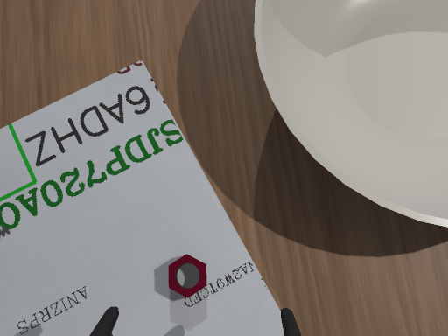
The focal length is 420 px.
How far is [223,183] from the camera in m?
0.209

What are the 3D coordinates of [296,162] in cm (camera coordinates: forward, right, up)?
(21.1, 3.7, 0.3)

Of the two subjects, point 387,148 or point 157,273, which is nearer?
point 157,273

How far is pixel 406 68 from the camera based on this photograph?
0.219m

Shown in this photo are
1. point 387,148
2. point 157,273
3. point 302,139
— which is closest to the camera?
point 302,139

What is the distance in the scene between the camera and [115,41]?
0.229m

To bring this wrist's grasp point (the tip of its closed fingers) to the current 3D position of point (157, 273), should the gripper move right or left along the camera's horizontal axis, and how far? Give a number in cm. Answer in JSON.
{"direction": "left", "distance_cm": 2.2}

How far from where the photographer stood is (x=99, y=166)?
0.200 m

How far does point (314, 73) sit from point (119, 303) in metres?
0.145

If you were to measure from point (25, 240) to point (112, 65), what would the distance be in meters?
0.100

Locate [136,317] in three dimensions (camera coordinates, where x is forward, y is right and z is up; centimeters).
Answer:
(18.3, -3.9, -6.5)

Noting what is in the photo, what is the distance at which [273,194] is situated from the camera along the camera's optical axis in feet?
0.680

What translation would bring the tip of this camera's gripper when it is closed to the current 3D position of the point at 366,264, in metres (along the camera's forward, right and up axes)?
(0.059, 0.076, 0.002)

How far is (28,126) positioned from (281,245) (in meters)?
0.137

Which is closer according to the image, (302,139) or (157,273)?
(302,139)

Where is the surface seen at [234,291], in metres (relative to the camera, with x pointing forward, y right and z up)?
(0.185, 0.004, -0.055)

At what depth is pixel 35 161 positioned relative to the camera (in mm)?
201

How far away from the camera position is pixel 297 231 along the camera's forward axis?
20.3 cm

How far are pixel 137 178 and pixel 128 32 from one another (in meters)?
0.087

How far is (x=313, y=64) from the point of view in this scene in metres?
0.214

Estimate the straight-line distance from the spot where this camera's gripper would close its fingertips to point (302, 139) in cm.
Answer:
7.7

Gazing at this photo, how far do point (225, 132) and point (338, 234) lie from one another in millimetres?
75

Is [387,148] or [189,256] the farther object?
[387,148]

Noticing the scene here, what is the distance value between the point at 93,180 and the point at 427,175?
0.158 meters

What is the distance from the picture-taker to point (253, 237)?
0.663 ft

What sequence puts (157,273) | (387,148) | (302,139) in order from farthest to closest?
1. (387,148)
2. (157,273)
3. (302,139)
